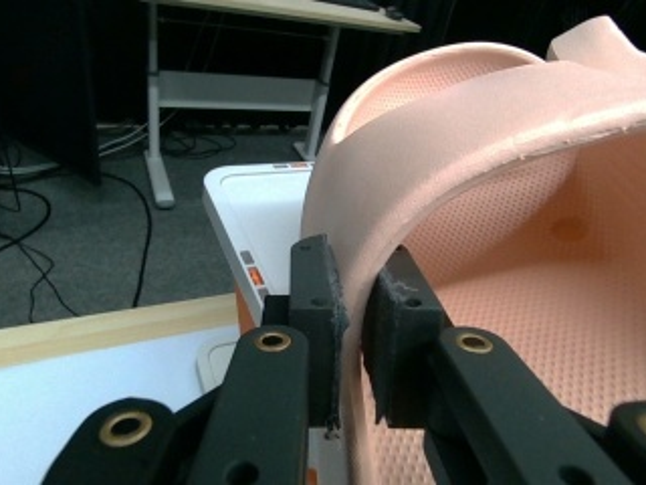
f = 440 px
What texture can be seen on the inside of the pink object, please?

Small raised bumps

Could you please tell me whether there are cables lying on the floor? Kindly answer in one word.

Yes

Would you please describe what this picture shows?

A black two-jawed gripper is closed around the edge of a pink, shoe-like object with a textured inside, with a white-topped surface, a desk and a grey floor in the background.

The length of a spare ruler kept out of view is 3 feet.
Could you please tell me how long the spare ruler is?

3 feet

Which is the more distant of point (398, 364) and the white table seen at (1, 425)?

the white table seen at (1, 425)

